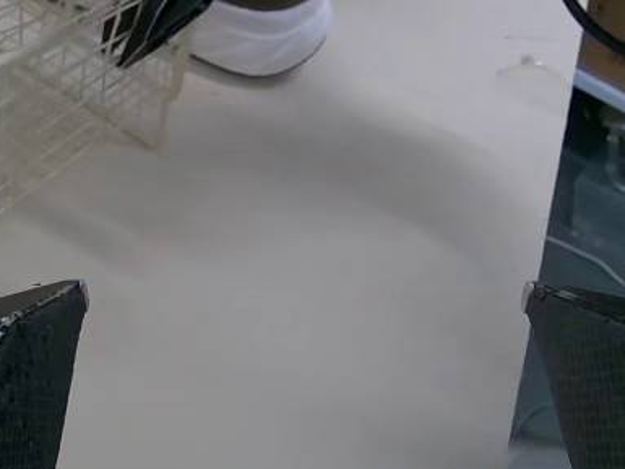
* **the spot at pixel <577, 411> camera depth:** 9.0 centimeters
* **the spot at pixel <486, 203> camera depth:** 38.8 centimeters
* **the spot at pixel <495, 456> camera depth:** 27.8 centimeters
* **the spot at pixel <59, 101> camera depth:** 32.2 centimeters
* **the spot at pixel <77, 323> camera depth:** 9.3 centimeters
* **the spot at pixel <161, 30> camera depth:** 25.2 centimeters
